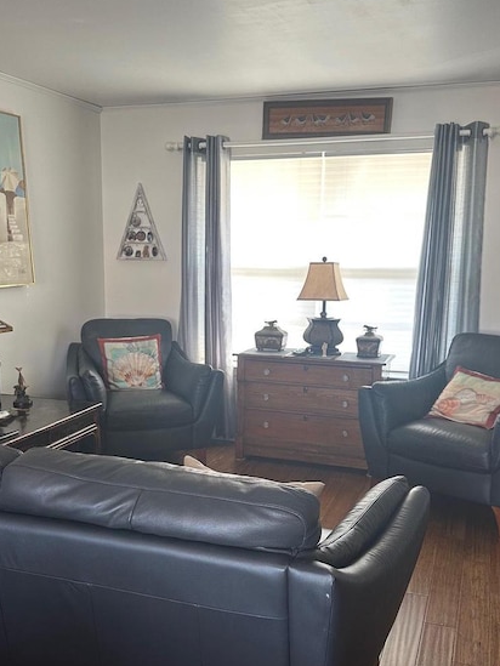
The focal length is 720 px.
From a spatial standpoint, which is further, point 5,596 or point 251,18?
point 251,18

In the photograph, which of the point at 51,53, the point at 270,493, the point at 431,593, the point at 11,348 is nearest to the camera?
the point at 270,493

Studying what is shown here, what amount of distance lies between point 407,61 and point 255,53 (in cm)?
83

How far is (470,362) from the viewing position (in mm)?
4390

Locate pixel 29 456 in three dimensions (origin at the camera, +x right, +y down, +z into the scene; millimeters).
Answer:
(-576, 324, 1848)

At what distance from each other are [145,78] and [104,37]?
0.89 m

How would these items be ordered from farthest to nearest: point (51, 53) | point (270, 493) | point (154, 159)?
point (154, 159)
point (51, 53)
point (270, 493)

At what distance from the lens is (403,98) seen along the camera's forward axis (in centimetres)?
469

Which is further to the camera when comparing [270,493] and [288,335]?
[288,335]

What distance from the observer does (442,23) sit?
3.30 m

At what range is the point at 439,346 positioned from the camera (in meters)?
4.64

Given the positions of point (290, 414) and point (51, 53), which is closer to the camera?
point (51, 53)

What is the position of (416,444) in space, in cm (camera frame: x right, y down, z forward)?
(87, 59, 383)

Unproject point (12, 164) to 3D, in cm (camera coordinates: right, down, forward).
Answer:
(-142, -101, 434)

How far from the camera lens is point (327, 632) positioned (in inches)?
59.7

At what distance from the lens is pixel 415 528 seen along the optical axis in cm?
197

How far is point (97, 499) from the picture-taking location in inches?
66.9

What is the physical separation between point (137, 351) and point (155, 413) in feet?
1.97

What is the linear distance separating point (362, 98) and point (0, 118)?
2224 mm

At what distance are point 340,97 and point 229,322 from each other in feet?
5.34

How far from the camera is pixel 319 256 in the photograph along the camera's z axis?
5.02 m

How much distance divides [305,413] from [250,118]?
202 centimetres

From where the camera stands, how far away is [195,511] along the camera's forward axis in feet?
5.31
